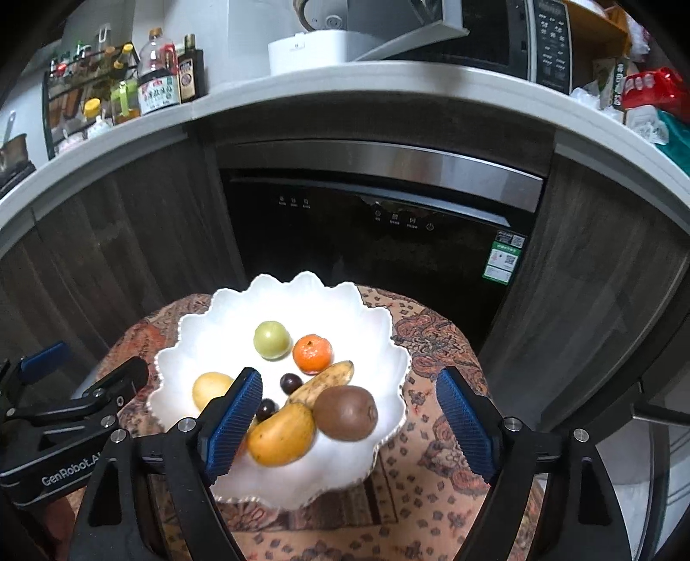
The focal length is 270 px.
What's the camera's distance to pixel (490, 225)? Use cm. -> 32.4 cm.
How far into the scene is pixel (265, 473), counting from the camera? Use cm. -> 21.3 cm.
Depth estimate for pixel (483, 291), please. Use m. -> 0.396 m.
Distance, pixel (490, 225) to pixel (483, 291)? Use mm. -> 118 mm.
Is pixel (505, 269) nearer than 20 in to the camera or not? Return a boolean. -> True
